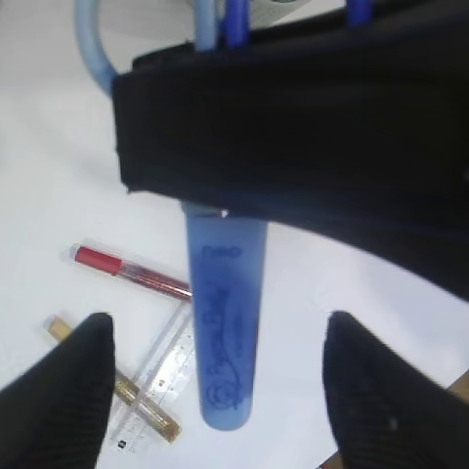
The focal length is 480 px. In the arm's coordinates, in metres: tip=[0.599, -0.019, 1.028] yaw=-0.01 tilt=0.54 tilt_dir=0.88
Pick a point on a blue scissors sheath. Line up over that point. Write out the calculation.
Blue scissors sheath: pixel (226, 333)
Going straight down, the gripper lands at: (221, 345)
Offset right in the image ≈ -0.003 m
Offset up in the image ≈ 0.005 m
Image right, in the arm's axes = (cos(yaw), sin(yaw)) = (cos(-0.01), sin(-0.01)) = (1.000, -0.010)
Image up, in the arm's axes = (-sin(yaw), cos(yaw)) = (0.010, 1.000)
Move = offset right × image right + offset up × image up = -0.003 × (1.000, -0.010) + 0.005 × (0.010, 1.000) = (-0.003, 0.005) m
Goal = tip + move = (0.599, -0.019) + (-0.003, 0.005) = (0.596, -0.014) m
Distance to move = √((-0.003)² + 0.005²) = 0.006 m
Lined up before moving (within 0.02 m)? 0.006 < 0.02, so yes
